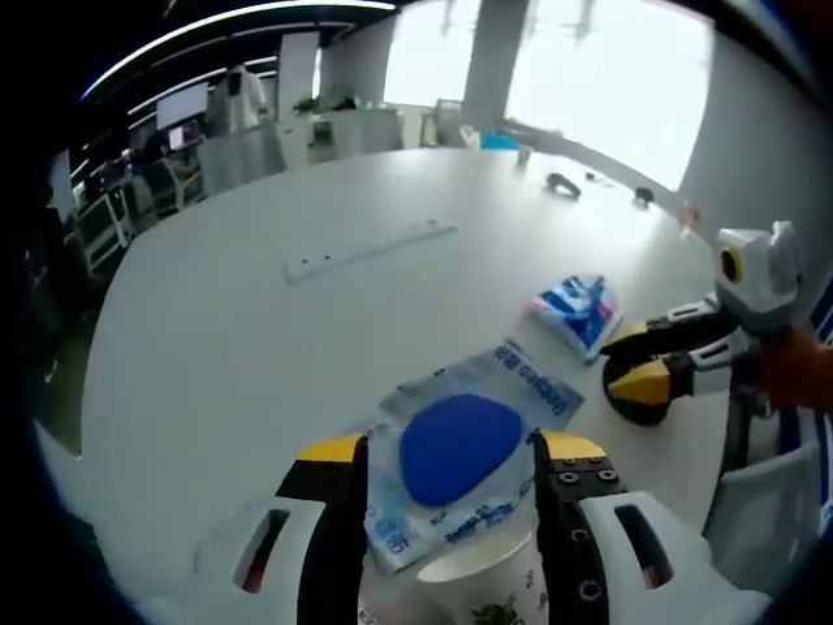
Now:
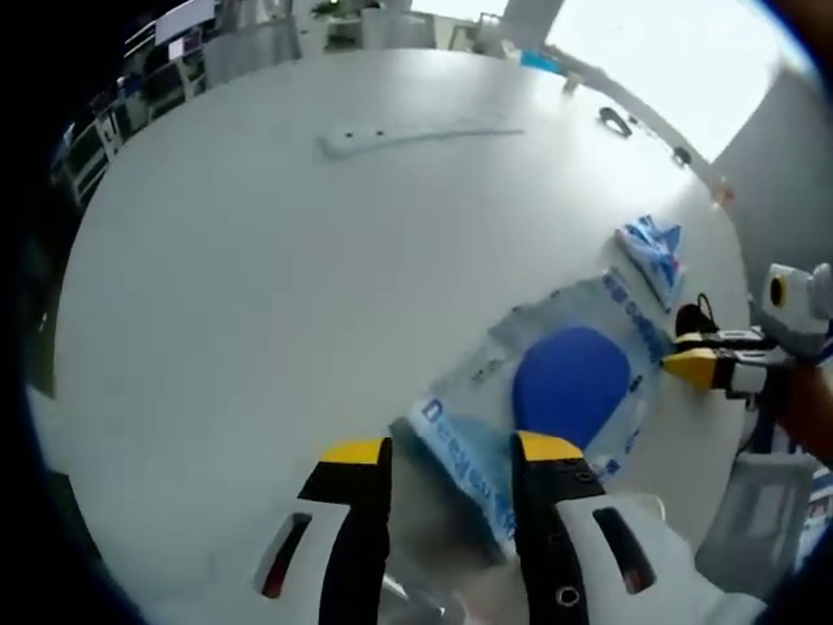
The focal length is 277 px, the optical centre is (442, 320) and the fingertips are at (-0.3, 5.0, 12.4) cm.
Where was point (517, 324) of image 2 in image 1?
[403, 398]
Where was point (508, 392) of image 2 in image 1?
[394, 447]
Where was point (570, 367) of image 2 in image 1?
[450, 427]
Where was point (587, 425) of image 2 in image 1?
[468, 478]
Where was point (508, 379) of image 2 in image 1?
[396, 440]
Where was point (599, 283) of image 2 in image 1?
[490, 355]
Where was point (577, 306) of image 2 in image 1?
[463, 378]
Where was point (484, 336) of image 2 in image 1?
[376, 407]
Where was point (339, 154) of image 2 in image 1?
[294, 280]
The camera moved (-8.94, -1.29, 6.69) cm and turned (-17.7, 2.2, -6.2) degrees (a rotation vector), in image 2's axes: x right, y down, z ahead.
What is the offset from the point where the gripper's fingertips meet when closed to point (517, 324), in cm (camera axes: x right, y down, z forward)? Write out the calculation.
In image 1: (403, 398)
Lens distortion: small
Corrected for the turn = (403, 398) rotated by (17.7, -2.2, 6.2) degrees = (390, 306)
Parallax in x = 390 − 517 = -127 px
Pixels from centre = 390 − 442 = -52 px
Depth = (focal length × move right − pixels from centre × move ahead) / parallax = (277 × (-8.94) − (-52) × 6.69) / (-127) = (-2476.38 − (-347.88)) / (-127) = -2128.5 / (-127) = 16.8 cm
Right of the camera ≈ 4.7 cm
Down from the camera ≈ 0.2 cm
Offset = (right, down, depth) − fingertips = (4.7, 0.2, 16.8) − (-0.3, 5.0, 12.4) = (5.0, -4.8, 4.4) cm
Would the fingertips close on that exact spot? no
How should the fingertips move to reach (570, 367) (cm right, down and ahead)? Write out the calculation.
In image 1: (450, 427)
Lens distortion: too large to triangulate
Depth ≈ 16.2 cm
Right of the camera ≈ 8.2 cm
Down from the camera ≈ 3.0 cm
Offset = (right, down, depth) − fingertips = (8.2, 3.0, 16.2) − (-0.3, 5.0, 12.4) = (8.5, -2.0, 3.8) cm
Would the fingertips close on that exact spot? no
